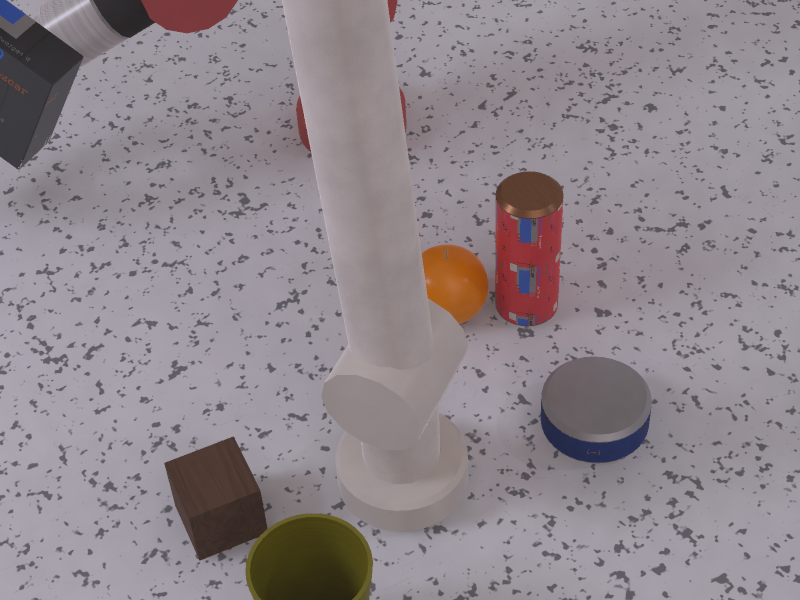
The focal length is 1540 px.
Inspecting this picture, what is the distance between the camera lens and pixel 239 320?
1305 mm

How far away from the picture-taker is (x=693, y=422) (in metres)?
1.211

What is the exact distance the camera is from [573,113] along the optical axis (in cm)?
146.7

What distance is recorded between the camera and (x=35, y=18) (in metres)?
1.268

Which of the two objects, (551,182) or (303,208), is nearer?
(551,182)

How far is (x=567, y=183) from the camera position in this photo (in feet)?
4.600

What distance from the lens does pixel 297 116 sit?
4.707 feet

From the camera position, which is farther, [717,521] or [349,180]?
[717,521]

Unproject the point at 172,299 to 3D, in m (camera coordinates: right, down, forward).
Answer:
(-0.196, 0.000, 1.325)

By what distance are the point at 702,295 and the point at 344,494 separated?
1.193 ft

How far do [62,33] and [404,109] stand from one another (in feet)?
1.122

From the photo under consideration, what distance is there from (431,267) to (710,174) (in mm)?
310

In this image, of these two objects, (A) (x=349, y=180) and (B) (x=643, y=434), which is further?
(B) (x=643, y=434)

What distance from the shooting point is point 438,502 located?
1.135 m

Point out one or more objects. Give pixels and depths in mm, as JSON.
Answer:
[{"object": "cube", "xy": [216, 497], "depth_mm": 1114}]

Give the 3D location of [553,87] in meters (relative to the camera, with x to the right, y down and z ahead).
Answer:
(0.149, -0.206, 1.494)

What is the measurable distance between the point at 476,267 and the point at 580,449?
181 mm

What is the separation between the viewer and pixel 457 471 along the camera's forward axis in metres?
1.146
